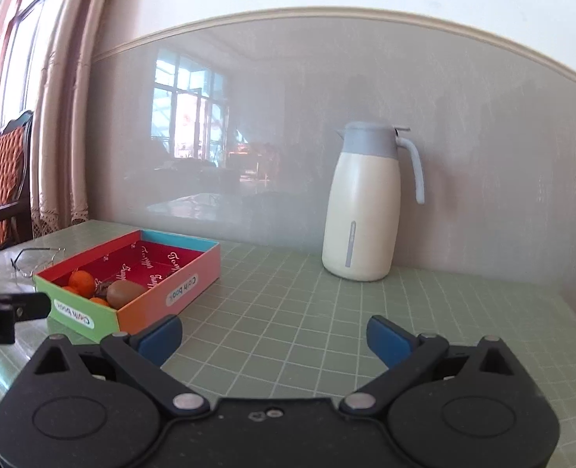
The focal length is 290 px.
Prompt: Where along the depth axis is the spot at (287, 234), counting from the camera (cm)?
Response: The camera is separated from the spot at (287, 234) by 62.2 cm.

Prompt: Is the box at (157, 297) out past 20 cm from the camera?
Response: yes

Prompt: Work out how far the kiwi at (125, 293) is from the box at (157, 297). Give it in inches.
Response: As the crow flies, the kiwi at (125, 293) to the box at (157, 297) is 1.6 in.

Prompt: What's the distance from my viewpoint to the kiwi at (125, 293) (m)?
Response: Seen from the camera, the kiwi at (125, 293) lies at a depth of 0.278 m.

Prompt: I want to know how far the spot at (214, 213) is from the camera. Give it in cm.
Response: The z-distance from the camera to the spot at (214, 213) is 65.7 cm.

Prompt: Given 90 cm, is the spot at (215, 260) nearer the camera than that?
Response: yes

